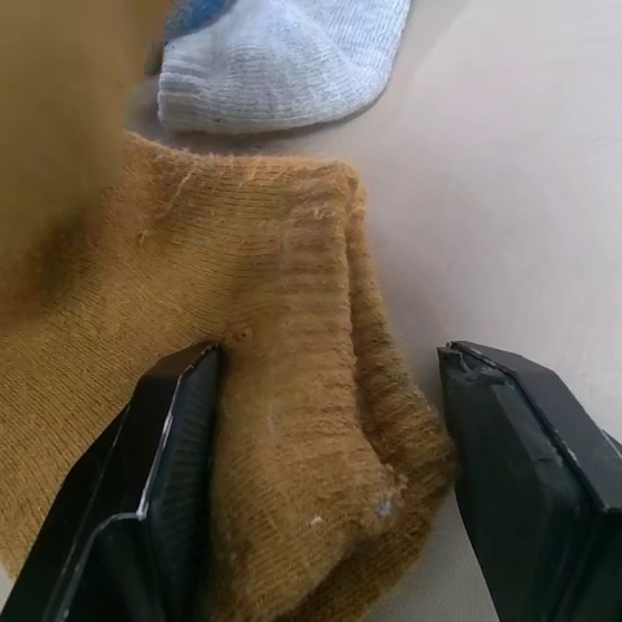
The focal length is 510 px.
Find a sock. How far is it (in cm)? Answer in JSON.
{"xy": [279, 64], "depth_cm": 13.2}
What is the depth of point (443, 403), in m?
0.091
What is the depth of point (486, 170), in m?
0.121
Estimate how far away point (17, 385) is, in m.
0.101
